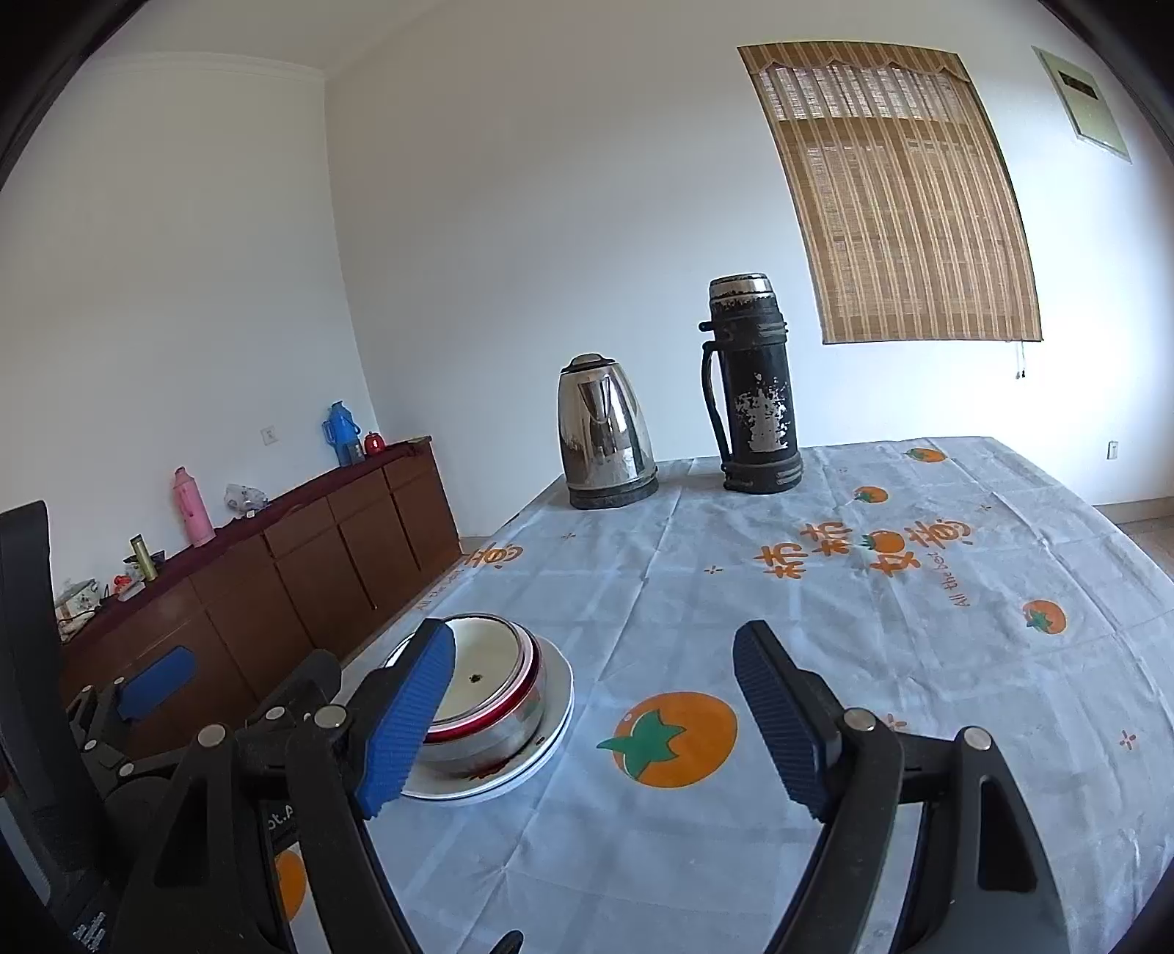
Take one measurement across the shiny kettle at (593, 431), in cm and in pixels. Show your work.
Real size ≈ 14.4 cm
Opposite edges: (560, 438), (644, 422)
Size in pixels = √((644 - 560)² + (438 - 422)²) = 86 px
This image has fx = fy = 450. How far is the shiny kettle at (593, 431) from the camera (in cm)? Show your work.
Depth = focal length · real size / size in pixels = 450 · 14.4 / 86 = 75.3 cm
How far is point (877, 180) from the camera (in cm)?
124.5
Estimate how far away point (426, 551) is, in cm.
249.0
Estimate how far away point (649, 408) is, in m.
2.021
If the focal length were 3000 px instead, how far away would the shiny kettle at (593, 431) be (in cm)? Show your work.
Depth = focal length · real size / size in pixels = 3000 · 14.4 / 86 = 502.3 cm
